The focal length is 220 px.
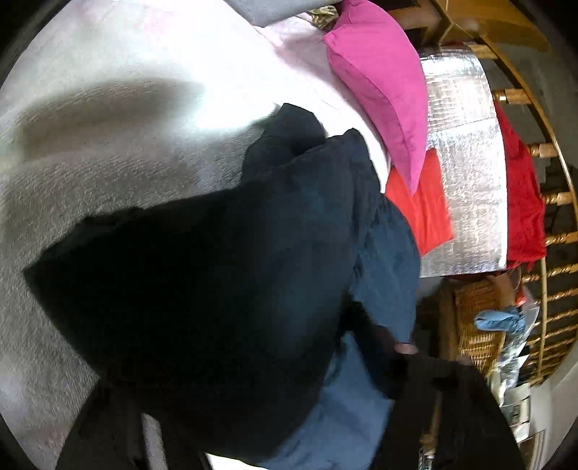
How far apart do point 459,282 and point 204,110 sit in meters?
1.04

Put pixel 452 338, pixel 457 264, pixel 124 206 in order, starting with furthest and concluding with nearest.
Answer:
pixel 457 264 > pixel 452 338 > pixel 124 206

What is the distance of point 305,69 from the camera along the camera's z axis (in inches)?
11.03

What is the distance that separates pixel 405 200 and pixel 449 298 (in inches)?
18.87

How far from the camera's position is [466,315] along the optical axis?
2.001 ft

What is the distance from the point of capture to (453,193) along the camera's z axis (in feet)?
2.30

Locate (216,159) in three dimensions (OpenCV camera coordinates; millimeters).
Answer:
(-44, -52, 120)

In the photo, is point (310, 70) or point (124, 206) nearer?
point (124, 206)

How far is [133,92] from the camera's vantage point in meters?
0.07

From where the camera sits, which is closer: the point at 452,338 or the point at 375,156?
the point at 375,156

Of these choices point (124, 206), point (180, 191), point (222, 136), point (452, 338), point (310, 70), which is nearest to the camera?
point (124, 206)

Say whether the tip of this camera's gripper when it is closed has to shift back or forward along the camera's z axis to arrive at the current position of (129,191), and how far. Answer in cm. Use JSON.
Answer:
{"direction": "back", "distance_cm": 5.5}

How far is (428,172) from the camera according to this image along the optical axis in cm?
66.2

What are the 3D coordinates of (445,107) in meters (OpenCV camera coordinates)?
(0.574, -0.510, 0.540)

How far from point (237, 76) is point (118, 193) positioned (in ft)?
0.47

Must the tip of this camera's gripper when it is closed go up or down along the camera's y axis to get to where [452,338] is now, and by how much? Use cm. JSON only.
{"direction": "down", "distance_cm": 30.9}

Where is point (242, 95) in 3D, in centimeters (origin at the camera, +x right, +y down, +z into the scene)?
(-3.8, -12.1, 14.5)

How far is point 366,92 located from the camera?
0.26m

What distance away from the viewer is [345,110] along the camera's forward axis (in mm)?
332

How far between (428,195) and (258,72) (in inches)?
29.64

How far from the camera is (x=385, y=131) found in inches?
13.36

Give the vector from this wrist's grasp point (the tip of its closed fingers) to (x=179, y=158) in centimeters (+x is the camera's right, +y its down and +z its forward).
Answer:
(-5.6, -8.1, -3.3)

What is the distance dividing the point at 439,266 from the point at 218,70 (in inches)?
43.16

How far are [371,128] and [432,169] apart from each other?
478mm

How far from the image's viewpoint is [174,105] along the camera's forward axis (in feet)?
0.31

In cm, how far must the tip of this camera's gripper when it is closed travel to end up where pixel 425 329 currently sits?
112.7

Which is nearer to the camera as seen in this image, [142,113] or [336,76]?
[142,113]
